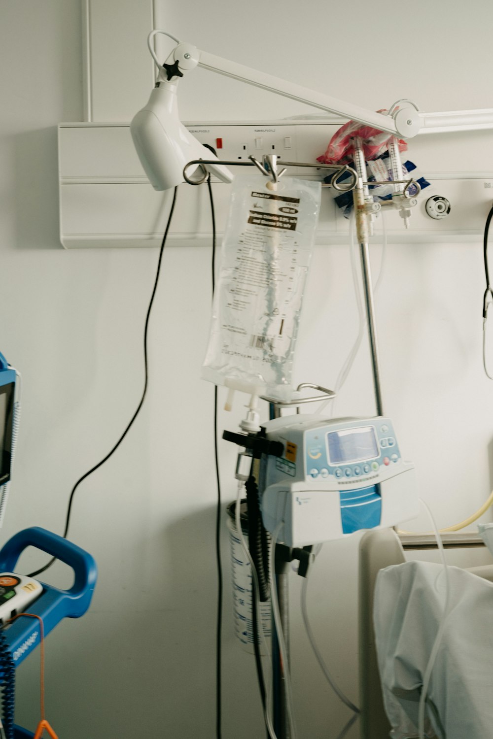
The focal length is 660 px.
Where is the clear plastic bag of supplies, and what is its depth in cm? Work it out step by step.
Position in the image: (262, 285)
Opposite edges: (245, 391), (280, 179)
Apparent size = sqrt((280 - 245)**2 + (391 - 179)**2) = 215 px
Actual size ~ 32.1 cm
Depth = focal length * actual size / apparent size = 660 * 32.1 / 215 = 98.5 cm
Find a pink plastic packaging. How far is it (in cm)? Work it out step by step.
Position in the image: (346, 143)
Opposite edges: (317, 156), (404, 141)
Apparent size = sqrt((404 - 317)**2 + (156 - 141)**2) = 88 px
Actual size ~ 15.7 cm
Depth = focal length * actual size / apparent size = 660 * 15.7 / 88 = 117.8 cm
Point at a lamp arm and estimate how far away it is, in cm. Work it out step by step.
Position in the image: (302, 94)
Opposite edges: (199, 58), (413, 134)
Apparent size = sqrt((413 - 199)**2 + (134 - 58)**2) = 227 px
Actual size ~ 36.0 cm
Depth = focal length * actual size / apparent size = 660 * 36.0 / 227 = 104.7 cm
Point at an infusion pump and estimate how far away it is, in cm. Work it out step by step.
Position in the image: (334, 478)
Opposite edges: (259, 484), (414, 472)
Apparent size = sqrt((414 - 259)**2 + (484 - 472)**2) = 155 px
Actual size ~ 21.4 cm
Depth = focal length * actual size / apparent size = 660 * 21.4 / 155 = 91.1 cm
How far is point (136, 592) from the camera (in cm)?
130.4
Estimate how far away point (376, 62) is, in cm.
132.9
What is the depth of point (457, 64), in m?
1.336
